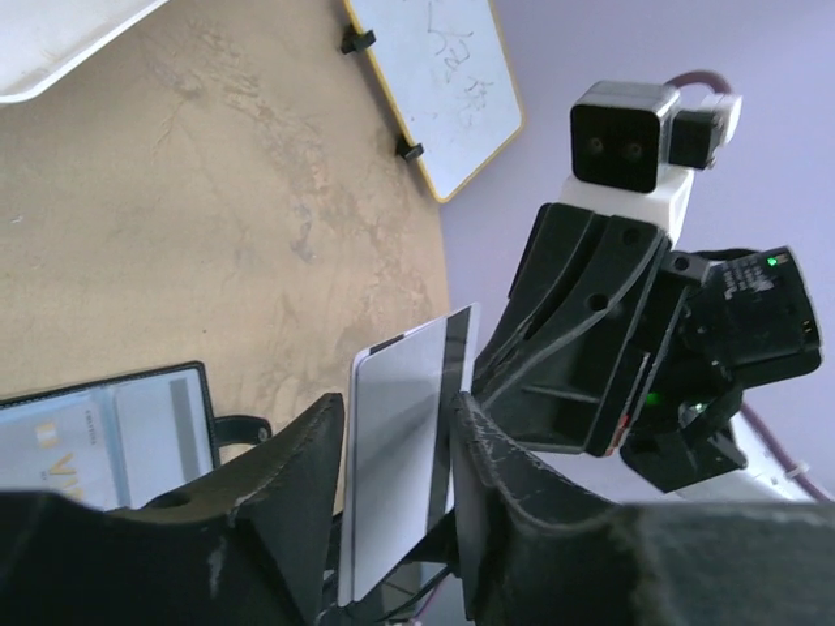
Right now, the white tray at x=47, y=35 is three hundred two millimetres from the gripper tips.
